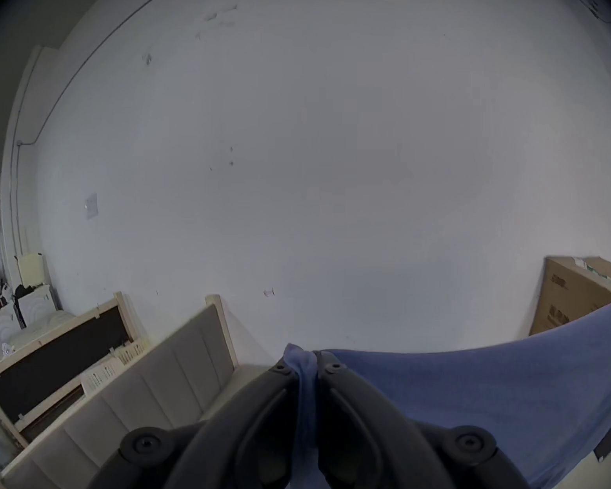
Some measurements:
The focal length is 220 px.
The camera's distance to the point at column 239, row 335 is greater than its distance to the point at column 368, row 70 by 333 mm.
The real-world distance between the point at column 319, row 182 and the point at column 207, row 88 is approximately 687 mm.
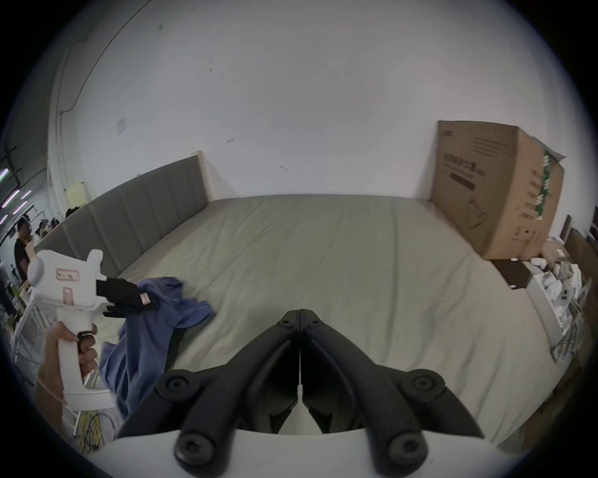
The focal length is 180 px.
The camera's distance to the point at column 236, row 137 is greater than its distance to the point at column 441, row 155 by 242 mm.
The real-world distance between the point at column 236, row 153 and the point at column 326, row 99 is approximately 635 mm.
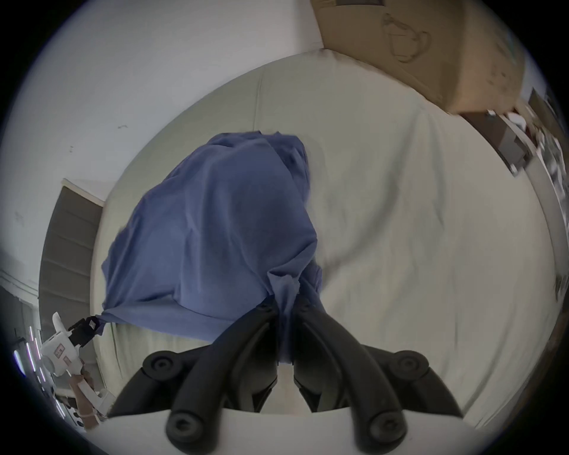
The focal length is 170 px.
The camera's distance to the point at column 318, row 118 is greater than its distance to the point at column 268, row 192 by 42 mm.
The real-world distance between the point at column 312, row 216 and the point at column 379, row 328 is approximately 130 mm.
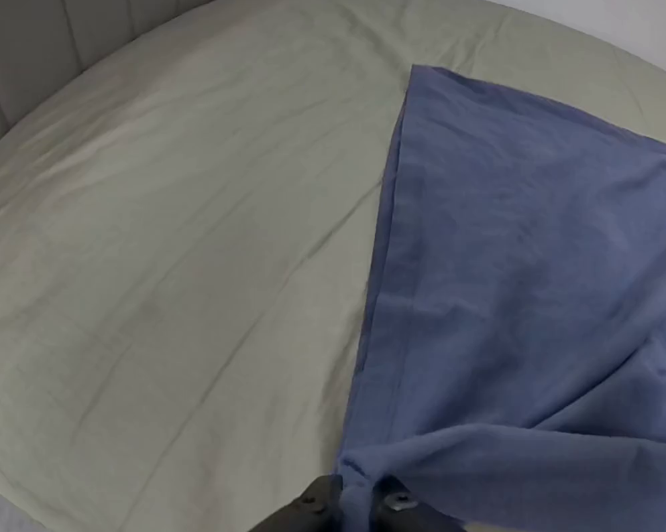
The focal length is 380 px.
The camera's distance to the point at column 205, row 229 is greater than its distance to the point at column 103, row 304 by 36 mm.
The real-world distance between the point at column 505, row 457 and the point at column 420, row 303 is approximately 90 mm.
